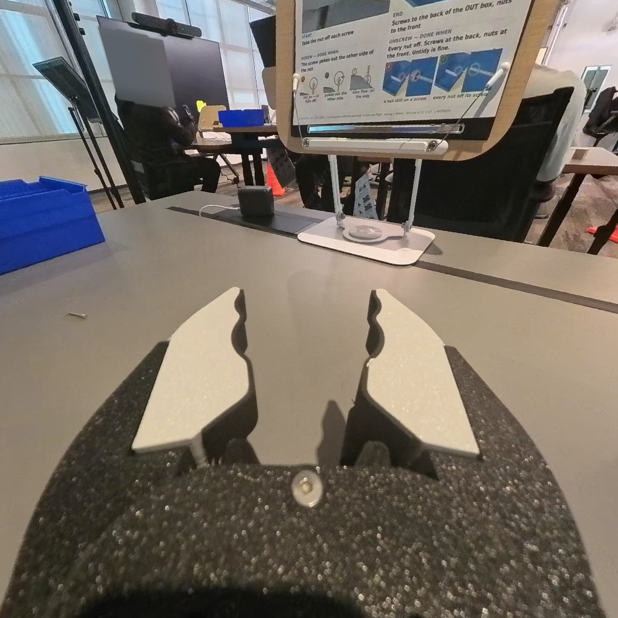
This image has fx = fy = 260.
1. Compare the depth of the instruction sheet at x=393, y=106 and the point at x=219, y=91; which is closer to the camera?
The instruction sheet at x=393, y=106
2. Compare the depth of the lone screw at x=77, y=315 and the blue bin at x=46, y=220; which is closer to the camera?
The lone screw
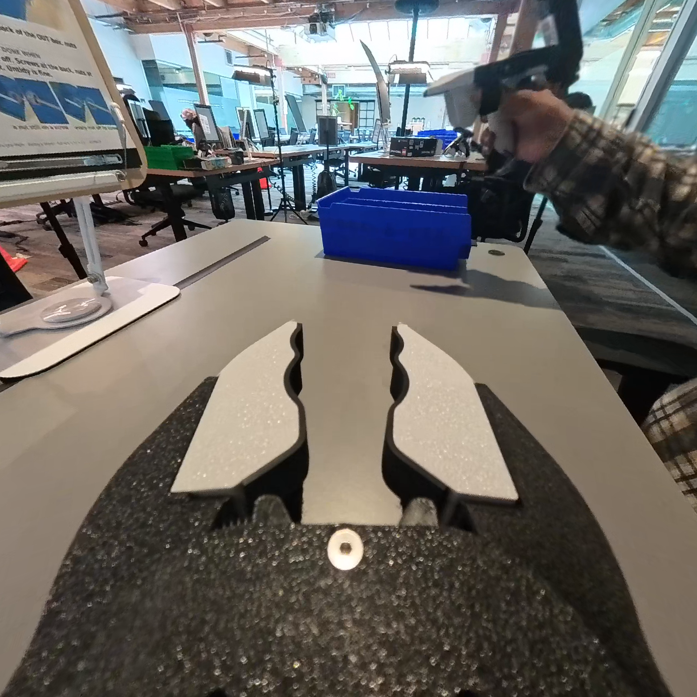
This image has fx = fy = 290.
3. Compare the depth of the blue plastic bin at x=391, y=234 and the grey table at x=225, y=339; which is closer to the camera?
The grey table
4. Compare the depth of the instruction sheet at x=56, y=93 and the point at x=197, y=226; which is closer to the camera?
The instruction sheet at x=56, y=93
